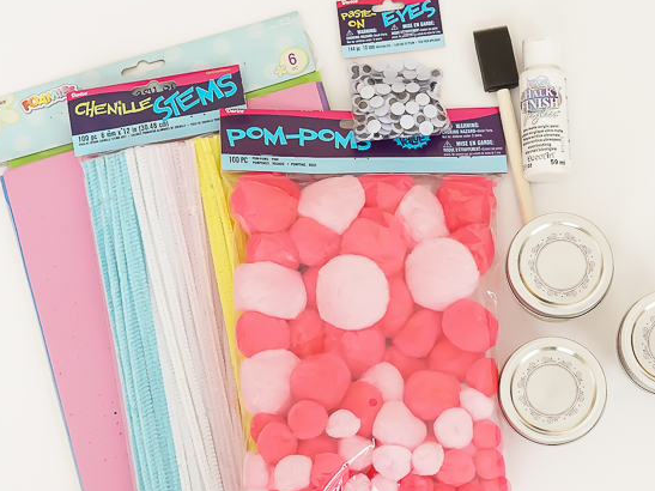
Checking: how far is the foam paint brush at pixel x=502, y=86 from my camera right now?
About 24.9in from the camera.
Judge whether the spot at pixel x=260, y=308 lies more than 41in away from the camera. Write 1 for yes and 0 for no.
0
How far is the white bottle of finish at pixel x=544, y=113 from me, looking through this camera?
About 23.8in from the camera.
What is the direct line distance between the spot at pixel x=268, y=138 and the foam paint brush at pixel x=502, y=86?
Straight line: 7.0in.
How far does the mason jar lid at pixel x=552, y=391 lie from the point of view of this shot?
Roughly 21.8in.
